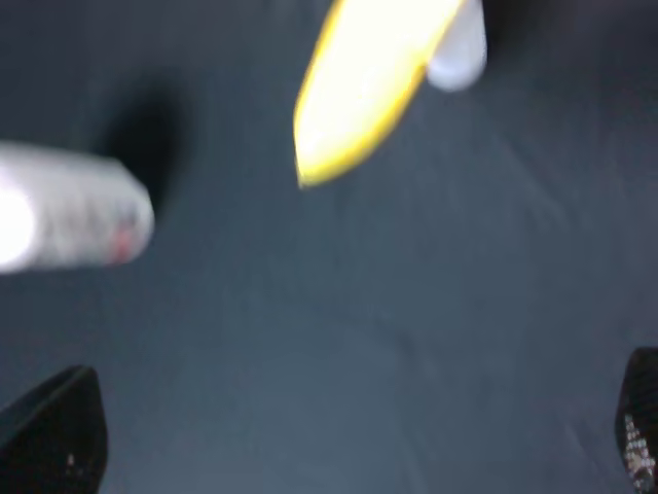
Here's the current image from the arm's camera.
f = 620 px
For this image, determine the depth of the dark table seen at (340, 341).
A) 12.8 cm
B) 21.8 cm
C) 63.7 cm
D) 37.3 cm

D

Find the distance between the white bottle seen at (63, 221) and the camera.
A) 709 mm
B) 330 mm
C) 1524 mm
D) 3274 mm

B

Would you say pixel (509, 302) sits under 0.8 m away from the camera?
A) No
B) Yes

B

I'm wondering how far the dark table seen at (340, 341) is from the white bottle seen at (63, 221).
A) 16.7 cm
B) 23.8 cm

A

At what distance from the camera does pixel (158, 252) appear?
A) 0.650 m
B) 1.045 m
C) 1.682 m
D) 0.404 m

D

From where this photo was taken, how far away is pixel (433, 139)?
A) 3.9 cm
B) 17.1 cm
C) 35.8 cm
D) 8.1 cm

C

